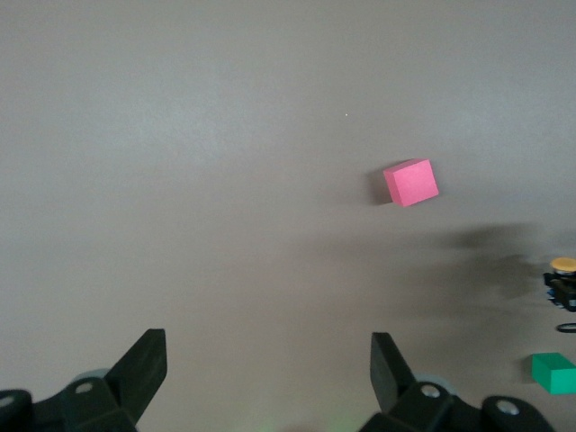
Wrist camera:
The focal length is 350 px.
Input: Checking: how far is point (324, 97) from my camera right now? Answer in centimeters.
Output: 58.2
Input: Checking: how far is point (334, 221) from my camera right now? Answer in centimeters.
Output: 62.1
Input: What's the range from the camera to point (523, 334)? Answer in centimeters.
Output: 65.7
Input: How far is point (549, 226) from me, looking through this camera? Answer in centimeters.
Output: 61.8
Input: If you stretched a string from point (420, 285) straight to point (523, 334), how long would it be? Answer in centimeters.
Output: 22.5
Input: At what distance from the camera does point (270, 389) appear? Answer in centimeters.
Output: 68.7
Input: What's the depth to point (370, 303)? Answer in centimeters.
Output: 64.9
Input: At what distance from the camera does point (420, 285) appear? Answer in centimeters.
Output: 64.1
